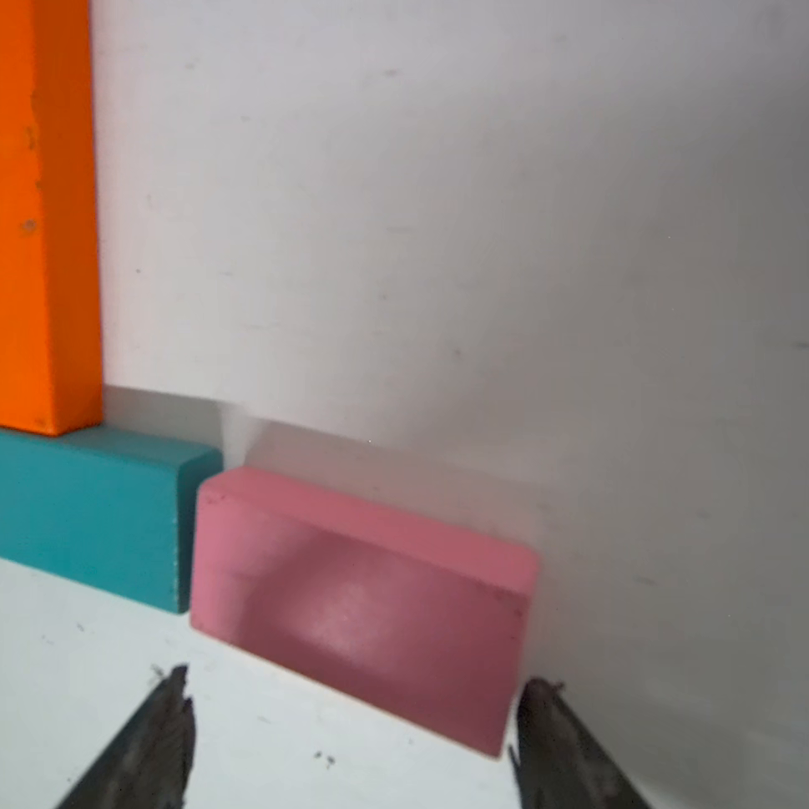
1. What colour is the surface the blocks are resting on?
White or light grey
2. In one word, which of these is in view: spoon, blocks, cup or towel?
Blocks
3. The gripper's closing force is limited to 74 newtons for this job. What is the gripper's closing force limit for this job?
74 newtons
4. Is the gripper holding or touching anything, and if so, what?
One finger is at the end of the block between the jaws, but it isn't clear whether it is touching it.
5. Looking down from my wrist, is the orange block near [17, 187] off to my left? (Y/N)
Y.
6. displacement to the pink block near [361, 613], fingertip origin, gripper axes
0.1in left; 0.8in up; 0.1in forward.
